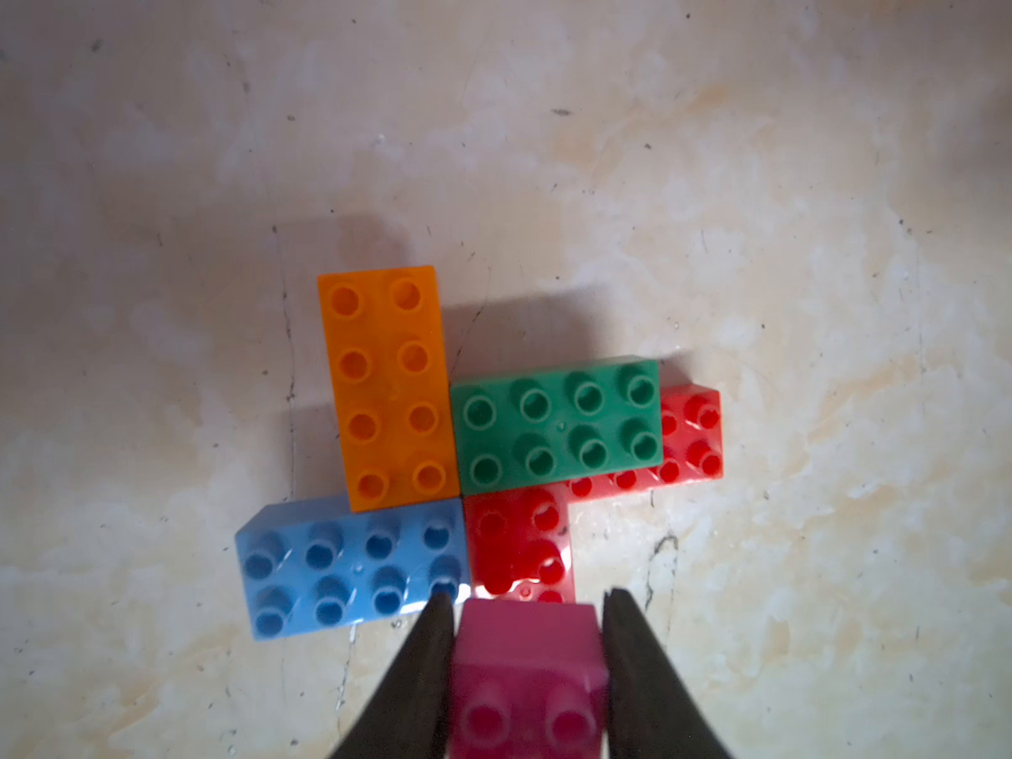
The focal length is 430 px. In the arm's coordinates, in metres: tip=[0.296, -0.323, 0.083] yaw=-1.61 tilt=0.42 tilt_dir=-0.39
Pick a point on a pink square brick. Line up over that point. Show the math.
Pink square brick: at (529, 665)
Spot straight below the gripper: (524, 616)
Gap right in the image ≈ -0.001 m
Gap up in the image ≈ 0.001 m
Image right, in the arm's axes = (cos(yaw), sin(yaw)) = (cos(-1.61), sin(-1.61)) = (-0.039, -0.999)
Image up, in the arm's axes = (-sin(yaw), cos(yaw)) = (0.999, -0.039)
Move = gap right · image right + gap up · image up = -0.001 · (-0.039, -0.999) + 0.001 · (0.999, -0.039) = (0.001, 0.001) m
New position = tip + move = (0.296, -0.323) + (0.001, 0.001) = (0.297, -0.322) m
Distance to move = √(0.001² + 0.001²) = 0.001 m
Lined up to begin with (within 0.02 m)? 0.001 < 0.02, so yes
